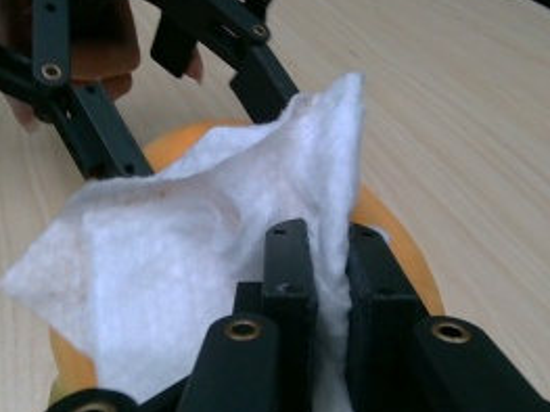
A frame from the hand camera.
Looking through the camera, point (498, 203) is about twenty-seven centimetres away.
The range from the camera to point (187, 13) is eighteen centimetres.
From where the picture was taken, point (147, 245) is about eleven centimetres away.
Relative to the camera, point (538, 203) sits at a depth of twenty-eight centimetres.
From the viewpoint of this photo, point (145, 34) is thirty-nine centimetres away.
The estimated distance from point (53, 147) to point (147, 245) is twenty-one centimetres.
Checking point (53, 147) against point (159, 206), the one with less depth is point (159, 206).
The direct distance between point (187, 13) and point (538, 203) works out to twenty-three centimetres.
